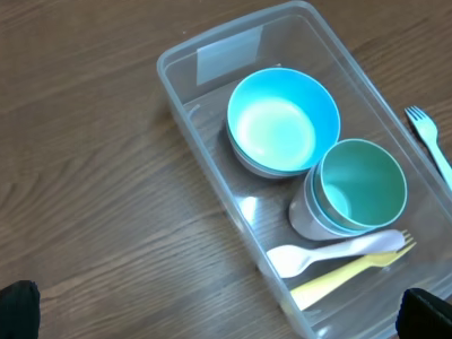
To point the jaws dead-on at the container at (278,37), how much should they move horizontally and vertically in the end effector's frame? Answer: 2.6 inches to the right / 0.9 inches up.
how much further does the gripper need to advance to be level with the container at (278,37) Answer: 14.9 inches.
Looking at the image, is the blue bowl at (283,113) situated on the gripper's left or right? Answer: Right.
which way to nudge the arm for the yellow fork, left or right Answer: Right.
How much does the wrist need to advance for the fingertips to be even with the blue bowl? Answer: 13.8 inches.
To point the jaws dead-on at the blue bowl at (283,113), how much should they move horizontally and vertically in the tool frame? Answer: 2.9 inches to the right / 2.3 inches down.
